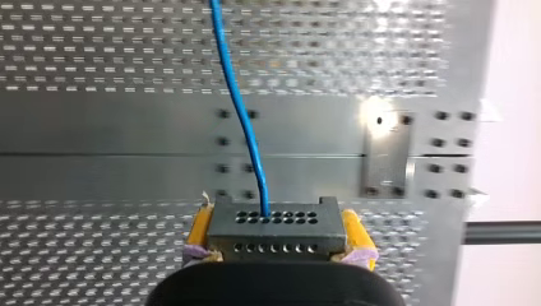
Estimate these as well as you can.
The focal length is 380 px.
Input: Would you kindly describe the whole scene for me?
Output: A gripper with orange fingers is around a dark grey block that has rows of round holes, and a cable runs into the block. Behind it is a grey metal panel with many small slots and several bolts or holes. A pale pinkish surface and a dark bar can be seen at the right edge.
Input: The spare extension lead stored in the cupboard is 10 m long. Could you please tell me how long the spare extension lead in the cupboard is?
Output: The spare extension lead in the cupboard is 10 m long.
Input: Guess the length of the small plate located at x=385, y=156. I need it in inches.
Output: 4.5
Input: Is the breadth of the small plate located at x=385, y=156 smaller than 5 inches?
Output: Yes.
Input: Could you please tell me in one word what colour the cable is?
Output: Blue
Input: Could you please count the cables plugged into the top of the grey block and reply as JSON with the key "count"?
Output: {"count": 1}
